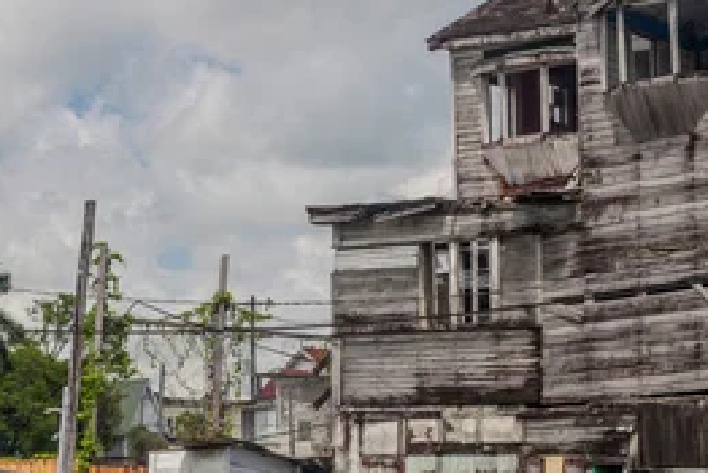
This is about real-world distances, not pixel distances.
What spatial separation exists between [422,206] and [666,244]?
197 inches

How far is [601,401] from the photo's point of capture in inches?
1215

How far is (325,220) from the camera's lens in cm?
3481

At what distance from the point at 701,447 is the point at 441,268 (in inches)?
273

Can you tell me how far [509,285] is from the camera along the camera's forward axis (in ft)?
107

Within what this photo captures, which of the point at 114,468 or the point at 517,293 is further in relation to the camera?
the point at 114,468

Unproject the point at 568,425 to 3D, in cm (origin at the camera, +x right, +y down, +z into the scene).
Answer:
(369, 325, 3108)

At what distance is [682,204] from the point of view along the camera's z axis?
30.4 m

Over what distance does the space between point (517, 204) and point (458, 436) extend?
169 inches

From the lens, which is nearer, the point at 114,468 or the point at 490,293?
the point at 490,293

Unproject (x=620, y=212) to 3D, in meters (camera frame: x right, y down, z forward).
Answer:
(4.59, -0.42, 31.24)

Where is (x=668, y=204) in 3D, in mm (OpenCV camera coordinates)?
(5324, -548, 30611)

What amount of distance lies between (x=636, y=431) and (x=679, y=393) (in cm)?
95

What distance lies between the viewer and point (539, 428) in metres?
31.5

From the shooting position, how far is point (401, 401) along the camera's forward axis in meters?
33.4

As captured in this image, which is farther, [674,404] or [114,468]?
[114,468]

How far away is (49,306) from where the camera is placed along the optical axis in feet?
184

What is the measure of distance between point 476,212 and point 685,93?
4.66m

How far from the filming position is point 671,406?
95.8ft

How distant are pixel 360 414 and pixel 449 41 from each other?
7.33m

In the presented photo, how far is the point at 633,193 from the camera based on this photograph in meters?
31.1
